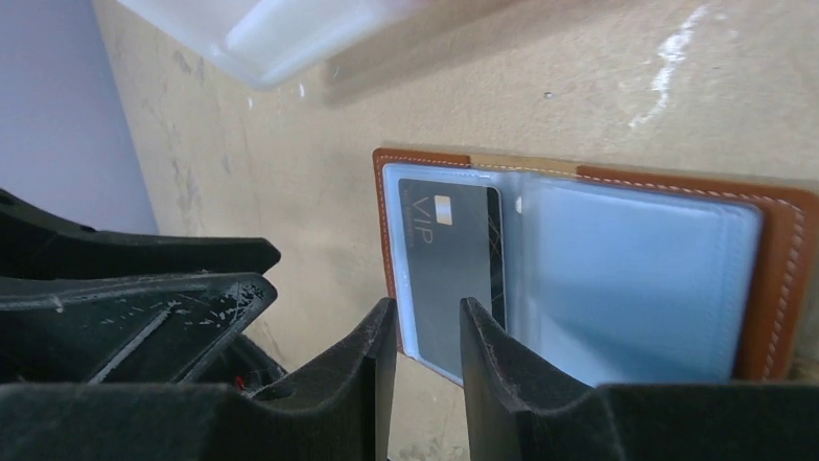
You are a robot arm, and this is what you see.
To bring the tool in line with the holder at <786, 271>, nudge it right.
